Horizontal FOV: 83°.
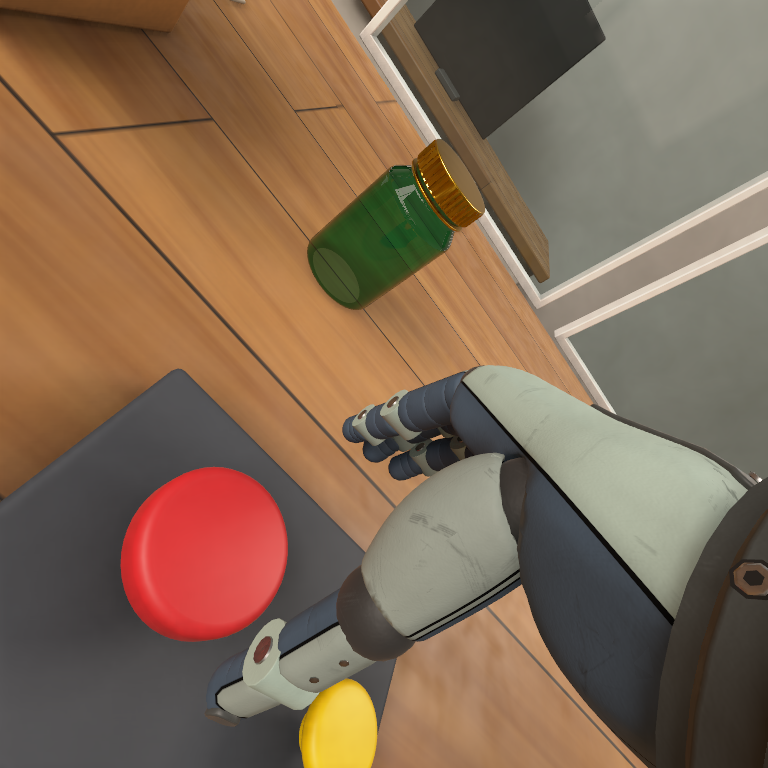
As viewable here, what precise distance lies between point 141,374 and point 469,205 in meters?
0.227

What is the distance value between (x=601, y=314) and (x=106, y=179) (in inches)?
34.72

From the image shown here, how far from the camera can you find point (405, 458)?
186 mm

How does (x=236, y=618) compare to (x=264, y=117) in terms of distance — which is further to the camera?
(x=264, y=117)

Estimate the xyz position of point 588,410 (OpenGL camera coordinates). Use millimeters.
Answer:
(41, -5, -86)

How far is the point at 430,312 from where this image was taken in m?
0.496

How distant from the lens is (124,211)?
23.9 centimetres

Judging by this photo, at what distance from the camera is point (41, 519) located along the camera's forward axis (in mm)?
135

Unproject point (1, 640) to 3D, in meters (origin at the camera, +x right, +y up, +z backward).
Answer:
(-0.105, -0.071, -0.118)

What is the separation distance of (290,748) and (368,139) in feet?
2.037

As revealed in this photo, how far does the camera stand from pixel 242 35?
1.400 ft

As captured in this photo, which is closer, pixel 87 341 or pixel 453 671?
pixel 87 341

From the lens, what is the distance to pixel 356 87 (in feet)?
2.047

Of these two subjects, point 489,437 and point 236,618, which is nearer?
point 489,437

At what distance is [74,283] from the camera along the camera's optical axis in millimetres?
202

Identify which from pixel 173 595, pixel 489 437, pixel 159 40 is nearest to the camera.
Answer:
pixel 489 437

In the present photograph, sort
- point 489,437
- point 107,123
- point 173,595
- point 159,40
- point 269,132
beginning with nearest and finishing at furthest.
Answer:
point 489,437, point 173,595, point 107,123, point 159,40, point 269,132

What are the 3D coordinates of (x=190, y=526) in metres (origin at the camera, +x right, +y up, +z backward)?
(-0.061, -0.045, -0.135)

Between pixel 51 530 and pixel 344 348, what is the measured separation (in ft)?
0.757

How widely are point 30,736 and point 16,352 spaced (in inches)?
5.24

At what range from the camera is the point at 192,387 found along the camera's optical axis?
7.65 inches

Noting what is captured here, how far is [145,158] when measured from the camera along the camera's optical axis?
0.266 metres

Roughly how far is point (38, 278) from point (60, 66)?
0.150 metres
